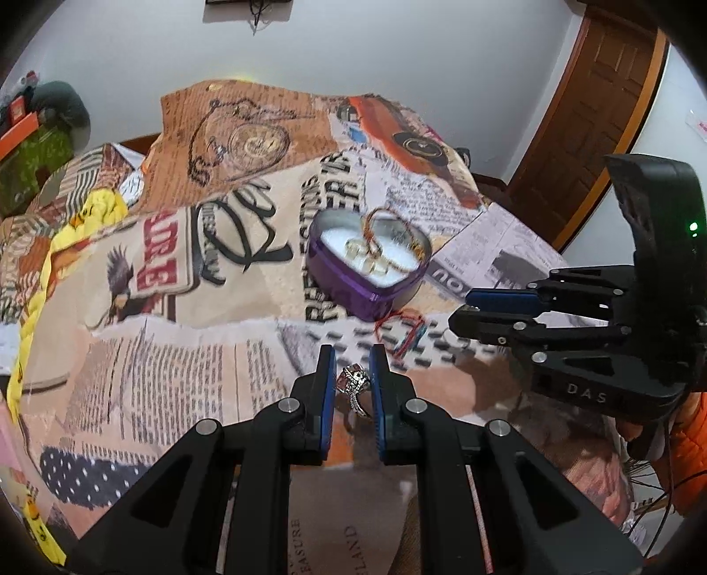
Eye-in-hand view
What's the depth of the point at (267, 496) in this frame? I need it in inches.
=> 1.7 in
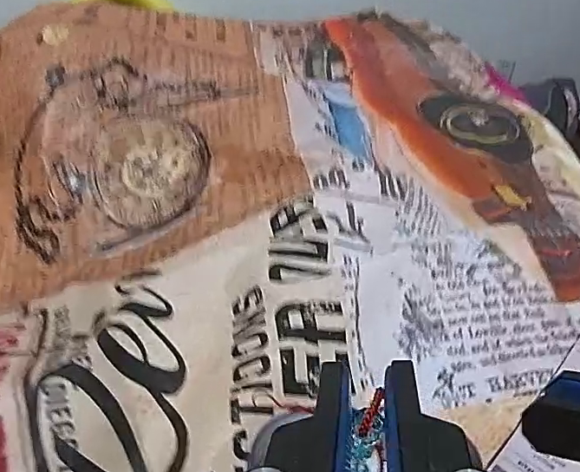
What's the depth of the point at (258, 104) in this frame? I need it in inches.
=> 22.4 in
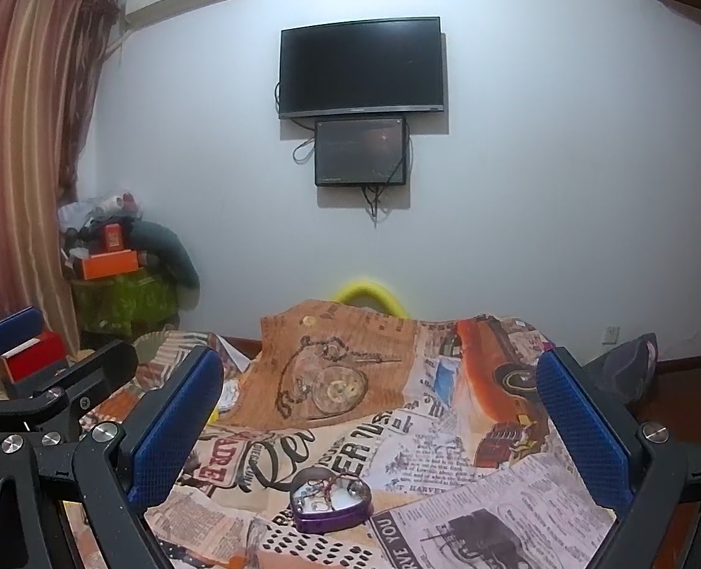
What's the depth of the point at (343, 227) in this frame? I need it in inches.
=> 66.6 in
